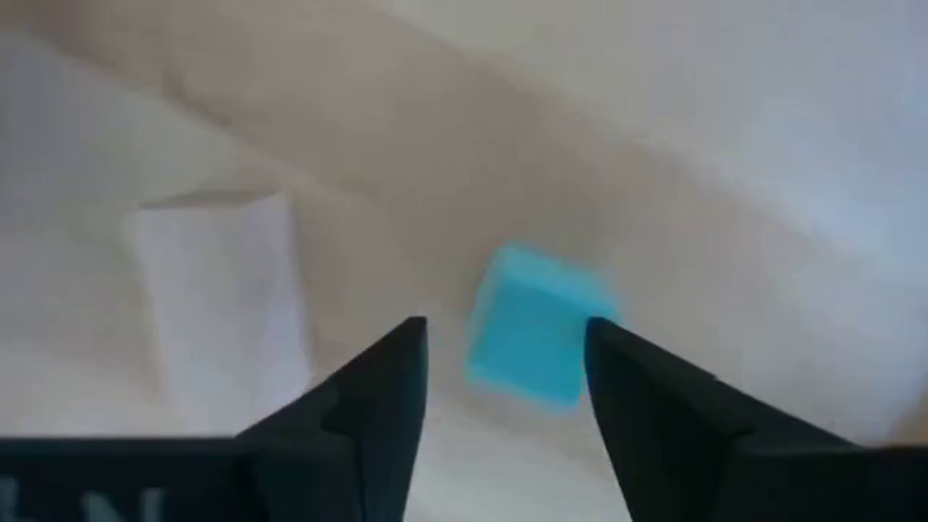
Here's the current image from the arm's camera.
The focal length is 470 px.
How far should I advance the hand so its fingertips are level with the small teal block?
0.8 centimeters in the pointing direction.
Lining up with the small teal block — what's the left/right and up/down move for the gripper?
0.9 centimeters to the right and 0.7 centimeters up should do it.
